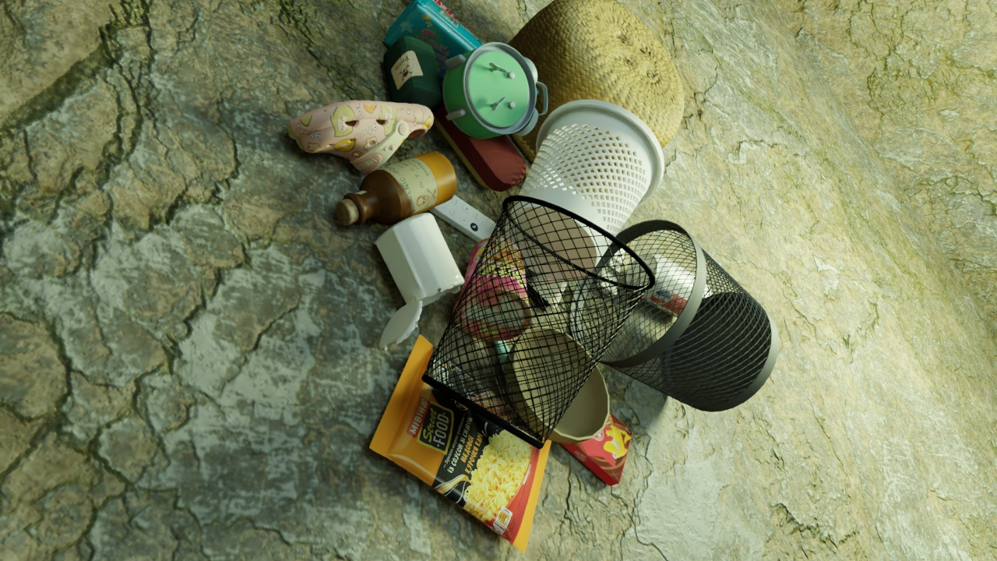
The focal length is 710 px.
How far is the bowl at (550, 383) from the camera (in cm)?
88.9
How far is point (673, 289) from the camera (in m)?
1.15
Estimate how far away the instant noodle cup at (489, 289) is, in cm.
91.1
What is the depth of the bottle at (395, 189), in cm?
87.0
